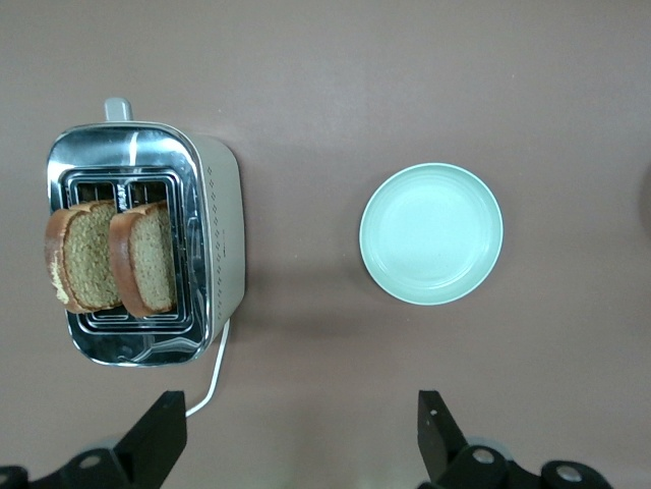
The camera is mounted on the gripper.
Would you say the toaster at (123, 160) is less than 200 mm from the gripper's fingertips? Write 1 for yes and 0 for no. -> 0
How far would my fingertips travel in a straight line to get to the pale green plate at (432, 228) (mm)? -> 438 mm
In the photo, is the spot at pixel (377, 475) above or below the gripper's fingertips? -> below
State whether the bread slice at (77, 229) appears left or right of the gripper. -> left
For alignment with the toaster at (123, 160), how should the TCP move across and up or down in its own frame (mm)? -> 185 mm to the left and 127 mm up
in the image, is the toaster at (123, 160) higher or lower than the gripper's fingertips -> higher
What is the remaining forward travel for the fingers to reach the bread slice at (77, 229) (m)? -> 0.199 m
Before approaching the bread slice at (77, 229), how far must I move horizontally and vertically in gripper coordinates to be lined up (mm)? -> 219 mm to the left and 63 mm up
